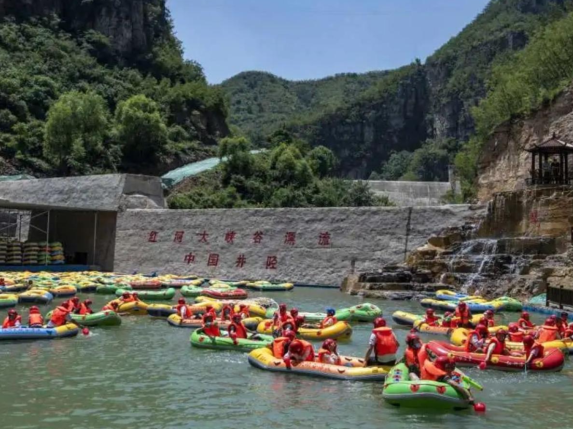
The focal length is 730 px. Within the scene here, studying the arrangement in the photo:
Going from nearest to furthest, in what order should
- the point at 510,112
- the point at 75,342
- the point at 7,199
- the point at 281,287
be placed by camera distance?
1. the point at 75,342
2. the point at 281,287
3. the point at 7,199
4. the point at 510,112

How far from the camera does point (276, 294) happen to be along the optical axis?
1162 inches

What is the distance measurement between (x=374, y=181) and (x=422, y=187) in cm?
429

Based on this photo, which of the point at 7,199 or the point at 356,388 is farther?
the point at 7,199

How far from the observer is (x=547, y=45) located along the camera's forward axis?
43096 mm

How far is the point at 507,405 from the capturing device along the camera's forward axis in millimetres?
11634

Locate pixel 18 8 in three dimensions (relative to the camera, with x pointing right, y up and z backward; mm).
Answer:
(-27574, 21197, -74106)

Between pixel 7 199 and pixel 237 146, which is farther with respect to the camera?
pixel 237 146

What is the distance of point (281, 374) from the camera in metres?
13.7

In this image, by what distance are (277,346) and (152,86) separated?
207 feet

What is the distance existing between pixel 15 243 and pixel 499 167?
25362mm

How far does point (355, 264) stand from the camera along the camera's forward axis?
3166 cm

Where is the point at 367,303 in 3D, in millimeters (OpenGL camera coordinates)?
(2428, -2682, -21958)

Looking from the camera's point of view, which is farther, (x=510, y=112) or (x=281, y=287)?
(x=510, y=112)

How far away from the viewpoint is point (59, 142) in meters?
56.9

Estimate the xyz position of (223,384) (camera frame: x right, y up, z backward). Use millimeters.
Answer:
(-1104, -2990, -12865)

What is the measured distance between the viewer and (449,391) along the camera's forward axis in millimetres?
10930

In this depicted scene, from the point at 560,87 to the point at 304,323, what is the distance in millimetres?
23634

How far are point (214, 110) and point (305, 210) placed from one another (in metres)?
43.8

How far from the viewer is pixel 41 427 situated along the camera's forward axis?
9678 millimetres

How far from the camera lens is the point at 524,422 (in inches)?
417

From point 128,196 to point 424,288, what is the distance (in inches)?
698

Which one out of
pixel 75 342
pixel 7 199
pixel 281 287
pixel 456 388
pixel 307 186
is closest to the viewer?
pixel 456 388
